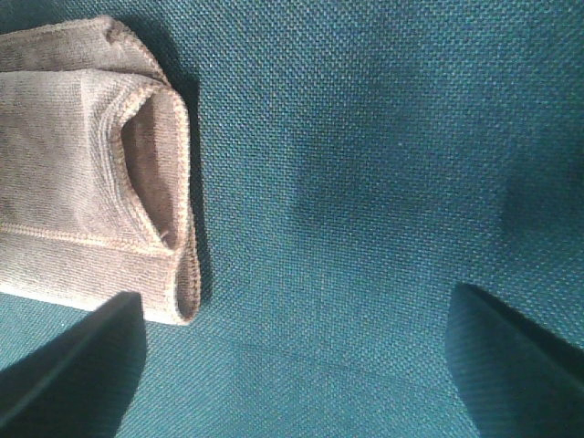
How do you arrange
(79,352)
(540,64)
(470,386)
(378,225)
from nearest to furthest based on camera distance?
(79,352)
(470,386)
(540,64)
(378,225)

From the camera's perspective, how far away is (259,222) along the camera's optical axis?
0.179 m

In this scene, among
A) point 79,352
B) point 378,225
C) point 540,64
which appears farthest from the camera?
point 378,225

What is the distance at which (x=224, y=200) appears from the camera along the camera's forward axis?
182mm

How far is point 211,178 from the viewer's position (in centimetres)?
18.2

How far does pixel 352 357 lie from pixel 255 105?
10.3 centimetres

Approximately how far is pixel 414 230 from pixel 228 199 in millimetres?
73

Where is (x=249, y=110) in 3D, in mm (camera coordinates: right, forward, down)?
(-16, 170, -34)

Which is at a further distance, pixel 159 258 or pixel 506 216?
pixel 159 258

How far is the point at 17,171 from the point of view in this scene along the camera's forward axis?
197 millimetres

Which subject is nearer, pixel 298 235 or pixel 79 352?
pixel 79 352

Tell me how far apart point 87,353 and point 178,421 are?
0.150 m

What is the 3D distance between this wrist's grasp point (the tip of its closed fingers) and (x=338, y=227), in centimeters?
5.5

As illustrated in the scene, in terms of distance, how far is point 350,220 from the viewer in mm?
165

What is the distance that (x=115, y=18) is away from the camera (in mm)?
181

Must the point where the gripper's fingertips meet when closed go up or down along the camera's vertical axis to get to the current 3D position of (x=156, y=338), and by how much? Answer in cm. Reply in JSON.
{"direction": "down", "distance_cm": 3.1}

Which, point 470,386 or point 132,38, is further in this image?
point 132,38

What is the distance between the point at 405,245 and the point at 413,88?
0.175 feet

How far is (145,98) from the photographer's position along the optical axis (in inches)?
6.35

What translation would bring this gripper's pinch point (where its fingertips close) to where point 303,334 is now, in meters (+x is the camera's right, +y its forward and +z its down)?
(0.004, 0.063, 0.021)

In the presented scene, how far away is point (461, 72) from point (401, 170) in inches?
1.38

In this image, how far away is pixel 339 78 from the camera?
155 mm

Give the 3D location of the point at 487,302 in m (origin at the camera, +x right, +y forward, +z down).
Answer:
(0.044, 0.105, 0.023)

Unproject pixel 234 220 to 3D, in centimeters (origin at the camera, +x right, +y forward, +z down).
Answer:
(-2.3, 18.3, 0.7)

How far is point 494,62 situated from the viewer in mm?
138

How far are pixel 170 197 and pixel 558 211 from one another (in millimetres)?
134

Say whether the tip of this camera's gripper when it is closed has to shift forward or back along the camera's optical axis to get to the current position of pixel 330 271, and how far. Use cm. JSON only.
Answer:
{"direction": "forward", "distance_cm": 5.2}
